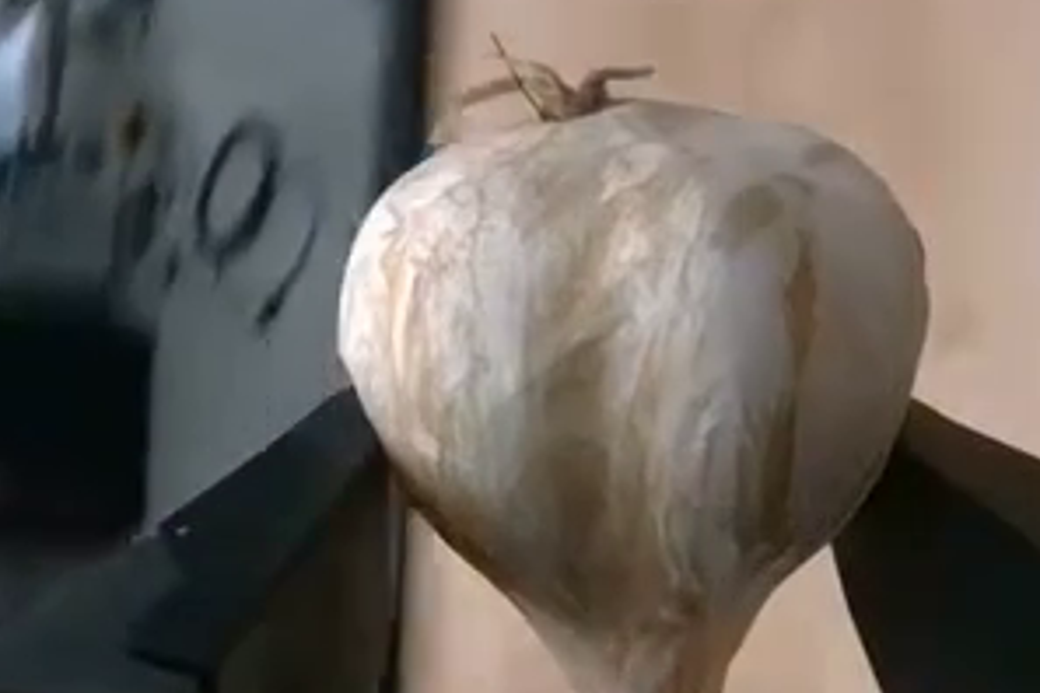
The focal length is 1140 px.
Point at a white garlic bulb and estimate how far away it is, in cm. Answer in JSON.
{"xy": [635, 369], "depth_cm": 7.9}
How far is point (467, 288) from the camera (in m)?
0.084
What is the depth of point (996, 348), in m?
0.336
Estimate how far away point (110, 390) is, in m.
2.587
